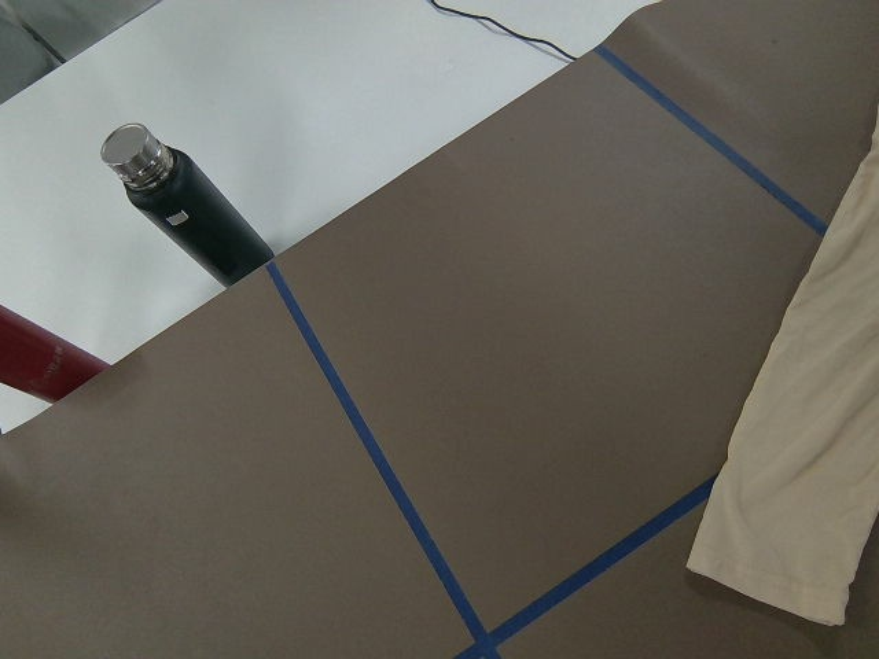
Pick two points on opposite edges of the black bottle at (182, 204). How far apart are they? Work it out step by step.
Actual size ≈ 6.7 cm
Opposite edges: (159, 227), (208, 179)
Size in the image = √((208 - 159)² + (227 - 179)²) = 69 px
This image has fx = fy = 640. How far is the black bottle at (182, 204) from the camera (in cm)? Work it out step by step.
Distance from the camera = focal length · actual size / size in the image = 640 · 6.7 / 69 = 62.1 cm
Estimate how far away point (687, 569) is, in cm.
43.8
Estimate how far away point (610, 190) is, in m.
0.58
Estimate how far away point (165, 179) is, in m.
0.60
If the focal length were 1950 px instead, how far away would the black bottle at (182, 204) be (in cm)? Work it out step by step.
Distance from the camera = focal length · actual size / size in the image = 1950 · 6.7 / 69 = 189.3 cm
